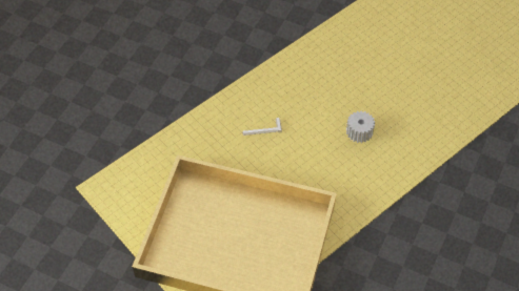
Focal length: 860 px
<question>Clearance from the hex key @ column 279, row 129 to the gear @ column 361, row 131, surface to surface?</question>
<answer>Roughly 67 millimeters</answer>
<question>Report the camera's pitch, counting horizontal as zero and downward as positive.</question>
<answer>Roughly 56°</answer>
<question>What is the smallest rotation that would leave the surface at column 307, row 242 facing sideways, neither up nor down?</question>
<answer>Roughly 90°</answer>
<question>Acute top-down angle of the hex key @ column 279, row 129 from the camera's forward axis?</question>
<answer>Roughly 83°</answer>
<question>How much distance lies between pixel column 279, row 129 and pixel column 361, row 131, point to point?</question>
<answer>Roughly 85 millimeters</answer>
